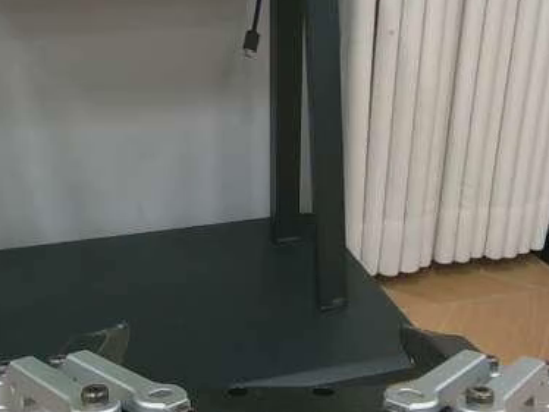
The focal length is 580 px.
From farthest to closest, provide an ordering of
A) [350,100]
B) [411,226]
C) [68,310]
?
[411,226] → [350,100] → [68,310]

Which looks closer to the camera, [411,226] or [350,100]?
[350,100]

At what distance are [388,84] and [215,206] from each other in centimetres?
37.3

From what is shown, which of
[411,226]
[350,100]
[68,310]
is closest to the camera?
[68,310]

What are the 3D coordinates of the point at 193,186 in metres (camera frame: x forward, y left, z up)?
(1.011, 0.144, 0.034)

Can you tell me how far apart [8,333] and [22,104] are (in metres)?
0.37

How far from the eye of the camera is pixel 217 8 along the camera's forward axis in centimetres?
90.1

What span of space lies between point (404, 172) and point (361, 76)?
16.8 cm

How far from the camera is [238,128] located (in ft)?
3.25

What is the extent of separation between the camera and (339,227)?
30.01 inches

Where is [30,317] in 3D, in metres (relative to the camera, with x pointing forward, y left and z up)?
(0.759, 0.331, -0.152)

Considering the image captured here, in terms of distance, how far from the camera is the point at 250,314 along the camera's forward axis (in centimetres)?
77.5

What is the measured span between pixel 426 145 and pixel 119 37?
50.8 cm

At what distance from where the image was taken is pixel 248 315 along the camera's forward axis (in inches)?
30.38

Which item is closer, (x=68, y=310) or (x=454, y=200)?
(x=68, y=310)

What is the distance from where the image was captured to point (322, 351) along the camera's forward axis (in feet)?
2.32

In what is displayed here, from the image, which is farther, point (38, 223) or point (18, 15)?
point (38, 223)

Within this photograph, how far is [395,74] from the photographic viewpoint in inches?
33.78

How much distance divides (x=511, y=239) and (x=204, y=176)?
0.55 meters

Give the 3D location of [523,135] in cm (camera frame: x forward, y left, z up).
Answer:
(95.3, -40.1, 11.4)

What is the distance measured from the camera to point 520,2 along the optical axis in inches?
34.04

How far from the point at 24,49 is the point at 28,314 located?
401mm

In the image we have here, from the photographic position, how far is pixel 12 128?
2.931 feet
